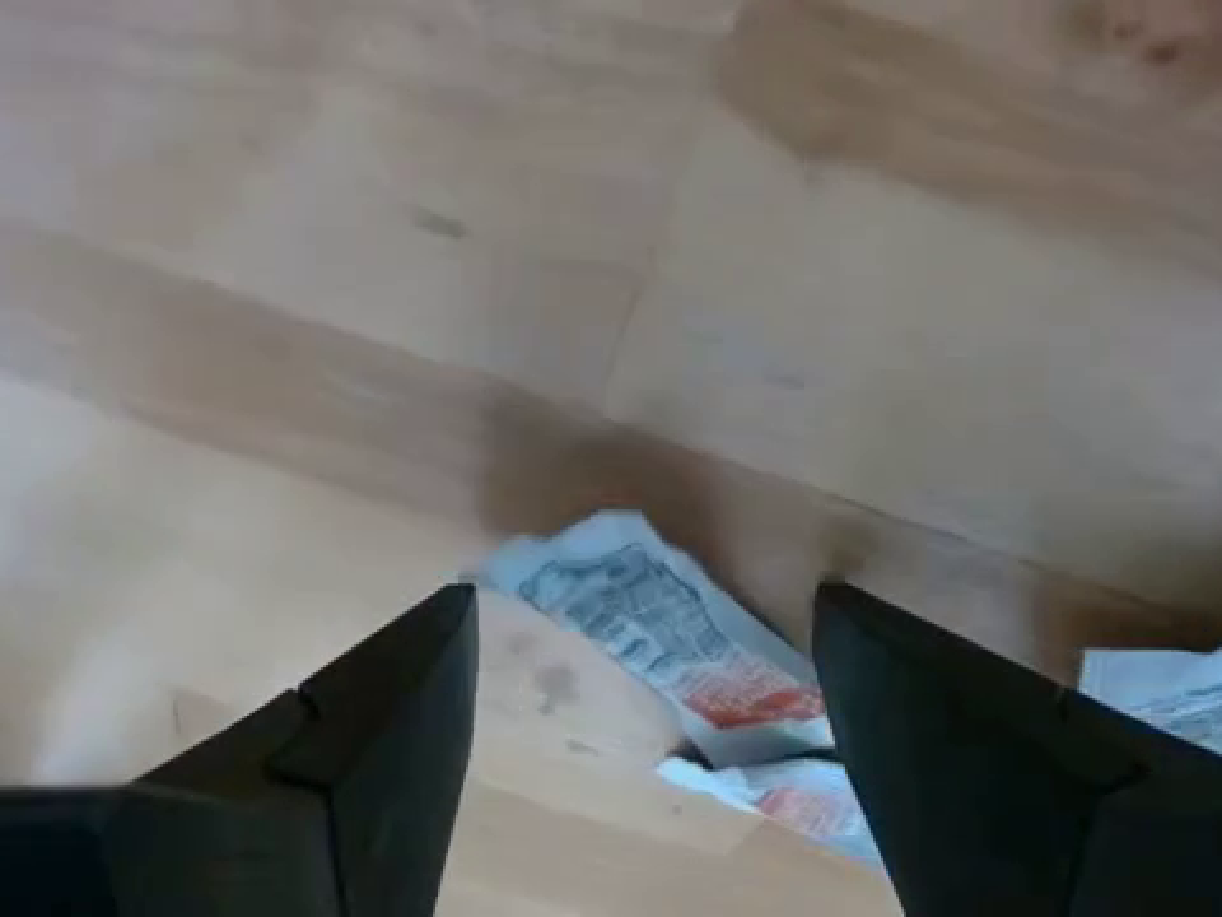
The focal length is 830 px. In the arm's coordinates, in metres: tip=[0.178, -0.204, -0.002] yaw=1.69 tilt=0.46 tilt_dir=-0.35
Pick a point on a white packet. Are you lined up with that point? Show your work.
White packet: at (642, 625)
Spot straight below the gripper: (646, 594)
Gap right in the image ≈ 0.000 m
Gap up in the image ≈ -0.007 m
Image right, in the arm's axes = (cos(yaw), sin(yaw)) = (cos(1.69), sin(1.69)) = (-0.119, 0.993)
Image up, in the arm's axes = (-sin(yaw), cos(yaw)) = (-0.993, -0.119)
Move = gap right × image right + gap up × image up = 0.000 × (-0.119, 0.993) + (-0.007) × (-0.993, -0.119) = (0.007, 0.001) m
Goal = tip + move = (0.178, -0.204) + (0.007, 0.001) = (0.185, -0.203) m
Length of the move = √(0.007² + 0.001²) = 0.007 m
Lined up (within 0.02 m)? 0.007 < 0.02, so yes
